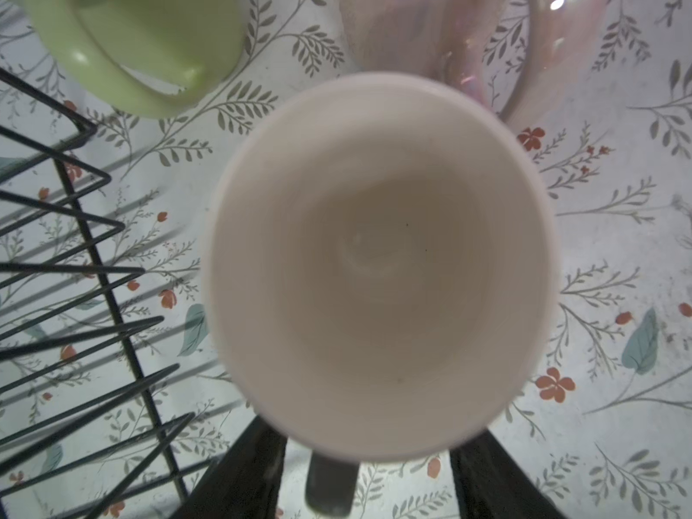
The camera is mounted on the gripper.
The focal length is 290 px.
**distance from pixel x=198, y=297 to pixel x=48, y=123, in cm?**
14.5 cm

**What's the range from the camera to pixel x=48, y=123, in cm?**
20.0 cm

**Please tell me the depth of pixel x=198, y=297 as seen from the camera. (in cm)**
18.6 cm

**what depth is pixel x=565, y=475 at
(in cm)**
15.5 cm

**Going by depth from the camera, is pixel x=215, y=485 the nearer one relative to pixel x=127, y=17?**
Yes

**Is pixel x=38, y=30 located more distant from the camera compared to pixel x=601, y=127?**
No

